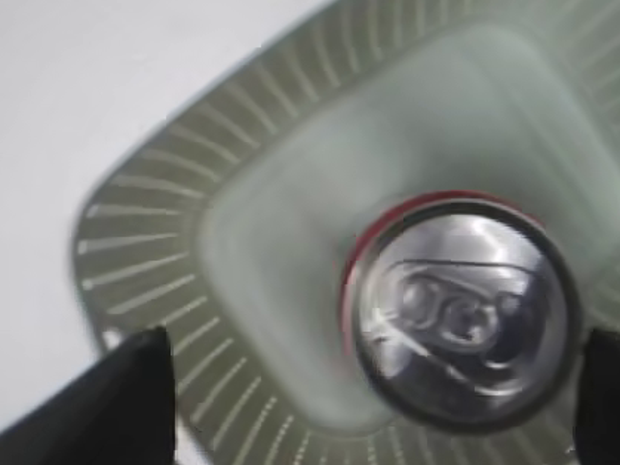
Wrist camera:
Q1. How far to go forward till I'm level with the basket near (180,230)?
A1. About 6.5 inches along the axis.

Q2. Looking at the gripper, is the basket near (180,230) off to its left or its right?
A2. Looks like left.

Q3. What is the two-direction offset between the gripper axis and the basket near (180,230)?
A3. Go 3.0 inches left and 1.7 inches down.

